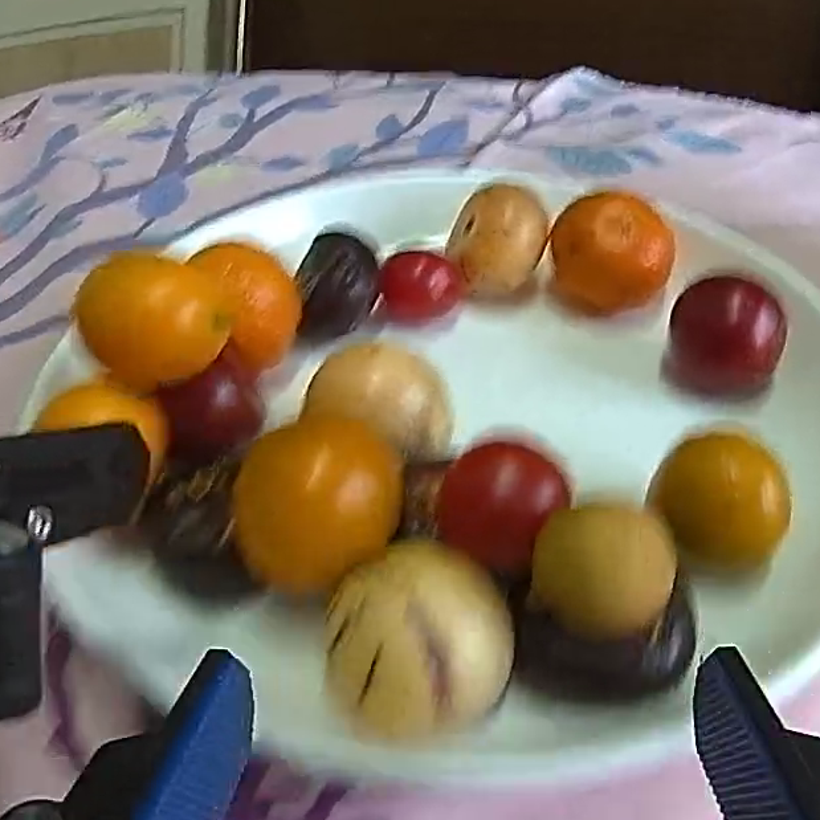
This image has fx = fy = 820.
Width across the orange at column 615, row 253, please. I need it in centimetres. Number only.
4.5
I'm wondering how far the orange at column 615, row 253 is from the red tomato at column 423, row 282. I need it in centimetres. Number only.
6.8
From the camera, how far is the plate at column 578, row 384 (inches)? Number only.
10.7
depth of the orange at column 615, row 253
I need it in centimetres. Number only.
27.8
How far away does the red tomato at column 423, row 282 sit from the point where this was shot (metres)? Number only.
0.274
